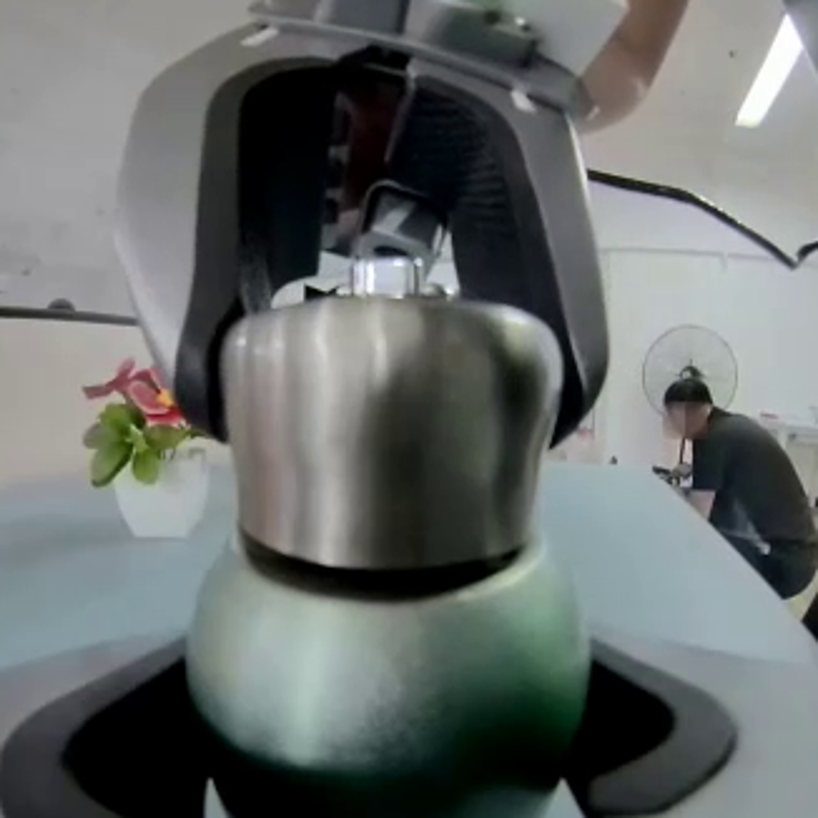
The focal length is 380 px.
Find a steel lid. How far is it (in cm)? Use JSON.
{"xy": [390, 435], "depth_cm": 6.0}
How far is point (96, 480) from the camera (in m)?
0.23
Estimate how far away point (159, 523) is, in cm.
28.8
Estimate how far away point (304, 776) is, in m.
0.06
